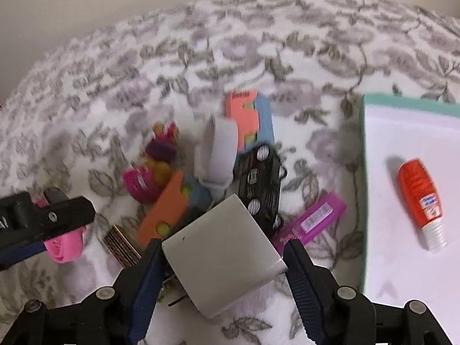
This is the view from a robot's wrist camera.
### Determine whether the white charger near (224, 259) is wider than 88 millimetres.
no

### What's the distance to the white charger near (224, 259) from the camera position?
around 101 millimetres

